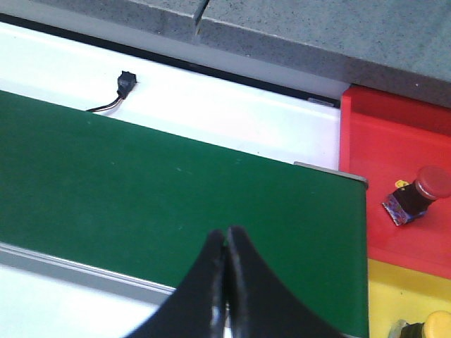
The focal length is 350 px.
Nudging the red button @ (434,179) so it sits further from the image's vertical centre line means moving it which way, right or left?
right
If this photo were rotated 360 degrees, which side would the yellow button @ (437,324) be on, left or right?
right
